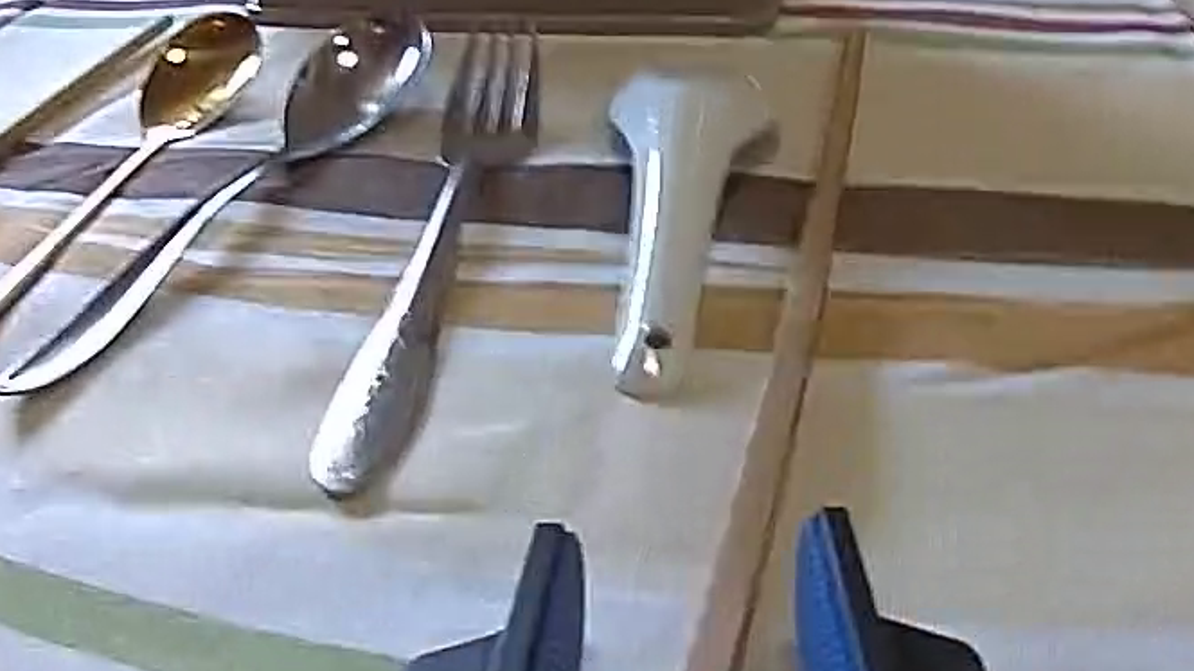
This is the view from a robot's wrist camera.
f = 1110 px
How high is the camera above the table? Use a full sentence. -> The lens's height over the table is 0.113 m.
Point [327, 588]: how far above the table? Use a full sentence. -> Measured up from the table, point [327, 588] is at 0.000 m.
